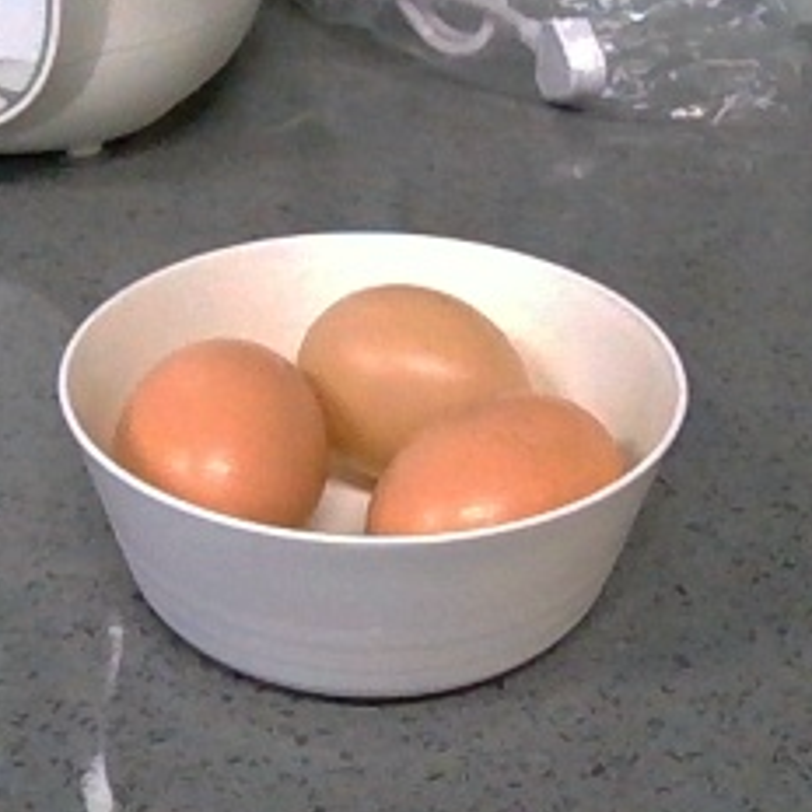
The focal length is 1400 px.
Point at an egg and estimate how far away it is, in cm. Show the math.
Position in the image: (222, 428)
Endpoints: (131, 392), (327, 458)
Span in the image = √((327 − 131)² + (458 − 392)²) = 207 px
Real span ≈ 4.1 cm
Distance = focal length × real span / span in the image = 1400 × 4.1 / 207 = 27.7 cm
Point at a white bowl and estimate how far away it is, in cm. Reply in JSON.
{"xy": [323, 610], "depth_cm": 23.4}
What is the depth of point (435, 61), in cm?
59.2
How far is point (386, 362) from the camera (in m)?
0.290
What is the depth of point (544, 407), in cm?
26.7
